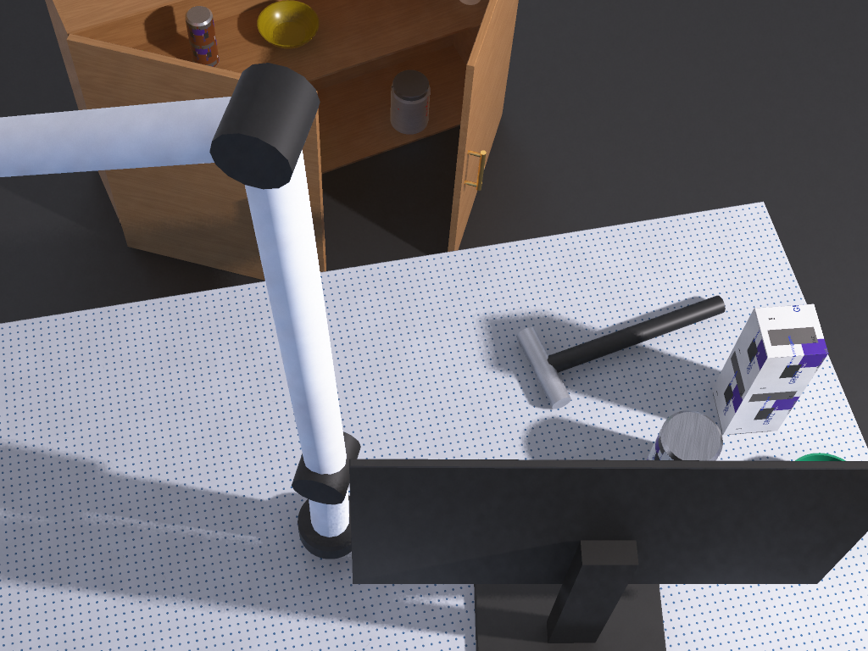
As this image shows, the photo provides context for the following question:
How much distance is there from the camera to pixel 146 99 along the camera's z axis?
225.0 cm

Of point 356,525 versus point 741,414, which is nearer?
point 356,525

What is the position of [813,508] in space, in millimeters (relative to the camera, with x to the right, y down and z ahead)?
(353, 170, 1177)

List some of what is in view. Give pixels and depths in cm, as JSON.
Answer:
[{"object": "hammer", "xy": [605, 345], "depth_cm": 164.3}]

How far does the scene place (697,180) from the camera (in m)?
2.88

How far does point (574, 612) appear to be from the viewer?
135.8 cm

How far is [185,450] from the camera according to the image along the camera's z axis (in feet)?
5.15

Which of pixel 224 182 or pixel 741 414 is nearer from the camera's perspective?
pixel 741 414

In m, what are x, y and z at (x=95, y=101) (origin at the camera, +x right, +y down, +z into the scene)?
(-0.613, -0.406, 2.293)

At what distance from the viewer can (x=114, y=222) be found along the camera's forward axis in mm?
2749

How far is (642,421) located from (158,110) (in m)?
0.91

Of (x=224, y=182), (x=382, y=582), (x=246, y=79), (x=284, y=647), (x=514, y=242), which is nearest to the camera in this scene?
(x=246, y=79)

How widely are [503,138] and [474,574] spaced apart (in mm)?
1735

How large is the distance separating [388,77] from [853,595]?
5.993 ft

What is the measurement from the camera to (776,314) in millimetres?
1462

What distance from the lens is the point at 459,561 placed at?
129.1 centimetres

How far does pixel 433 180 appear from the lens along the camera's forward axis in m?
2.84

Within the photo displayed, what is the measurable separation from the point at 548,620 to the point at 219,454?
449 millimetres
